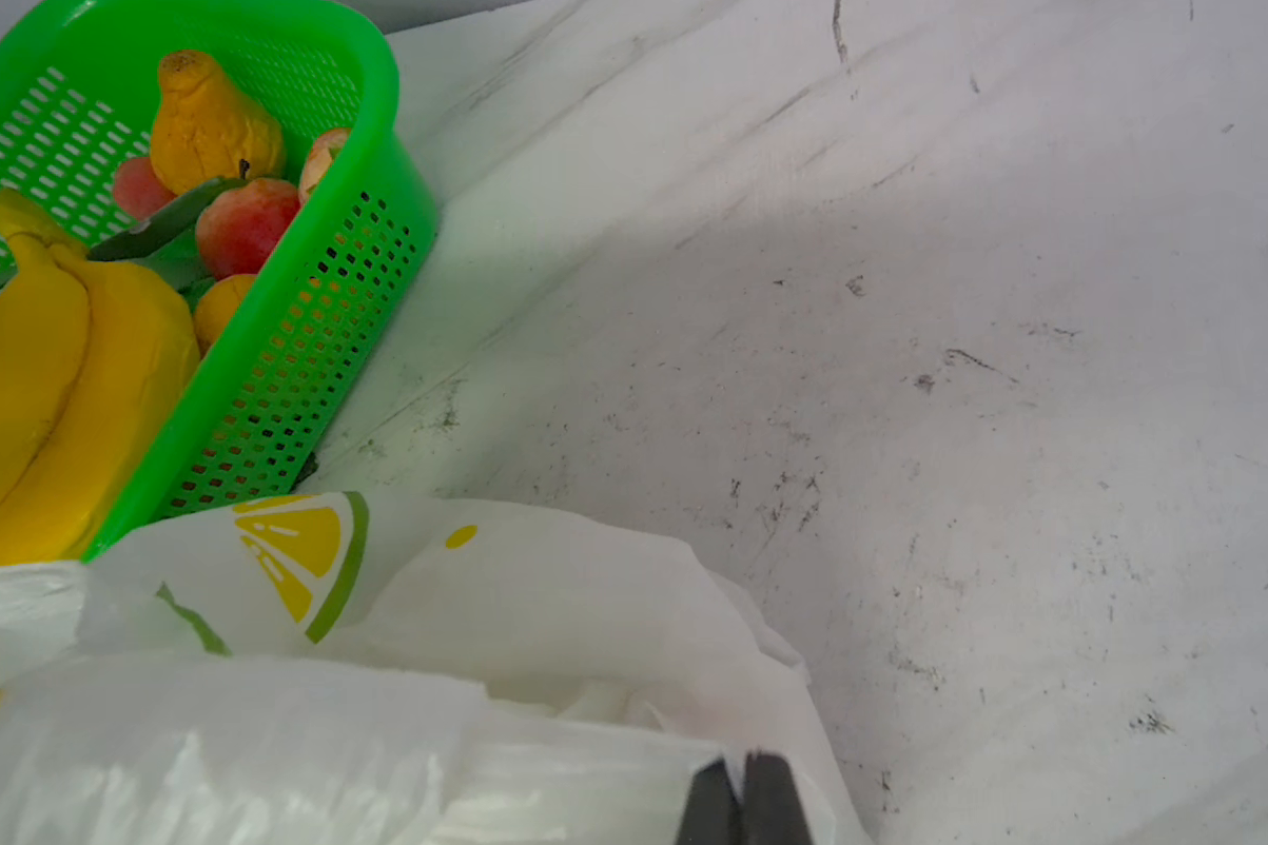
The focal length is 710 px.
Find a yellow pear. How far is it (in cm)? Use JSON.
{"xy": [211, 118], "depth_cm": 37.9}
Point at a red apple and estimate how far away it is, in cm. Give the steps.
Pixel: (245, 221)
Edge pixels: (210, 273), (273, 179)
Size in pixels = sqrt((273 - 210)**2 + (273 - 179)**2) = 113 px
Physical size ~ 5.6 cm
Depth = focal length * physical size / size in pixels = 710 * 5.6 / 113 = 35.2 cm
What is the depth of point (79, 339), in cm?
28.3
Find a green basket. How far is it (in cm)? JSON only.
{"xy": [382, 95], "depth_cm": 31.1}
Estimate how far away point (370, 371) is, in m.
0.38
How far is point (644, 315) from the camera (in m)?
0.36
